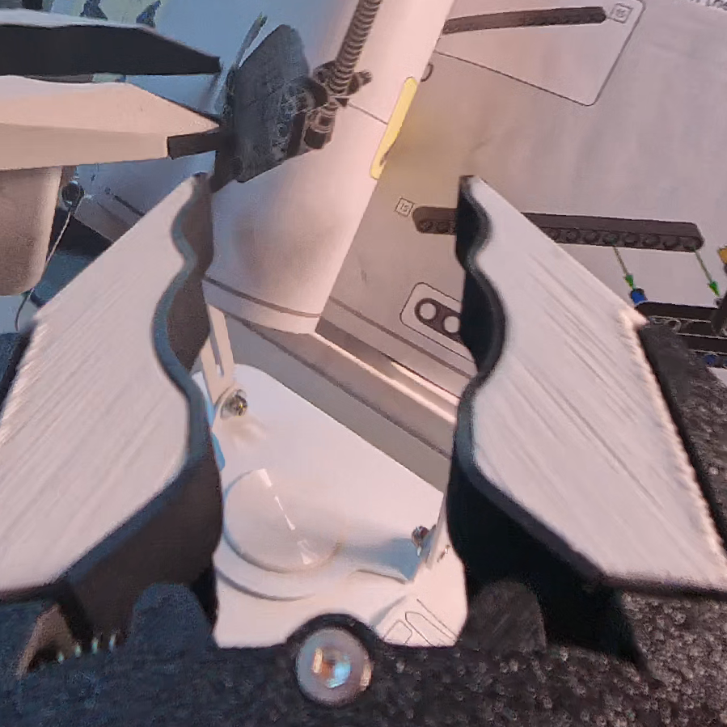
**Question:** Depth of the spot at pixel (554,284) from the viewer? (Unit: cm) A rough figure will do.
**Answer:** 10 cm.

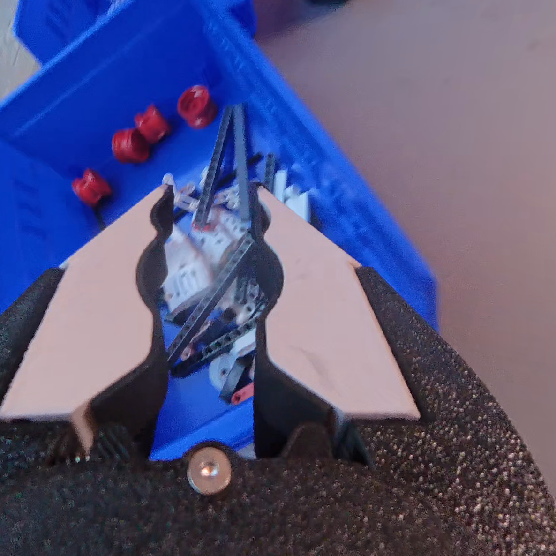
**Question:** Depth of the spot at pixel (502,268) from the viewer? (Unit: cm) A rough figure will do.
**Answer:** 24 cm.

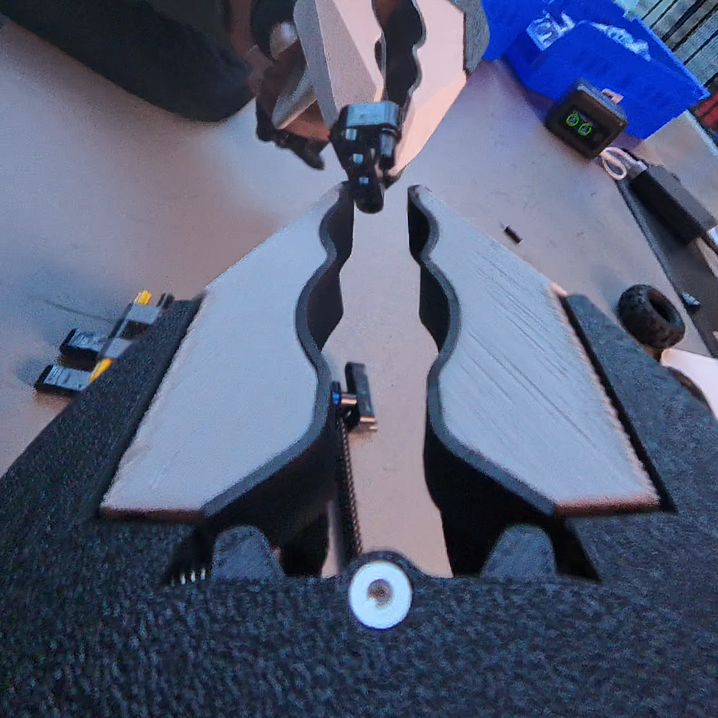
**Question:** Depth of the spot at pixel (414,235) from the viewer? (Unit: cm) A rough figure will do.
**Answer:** 12 cm.

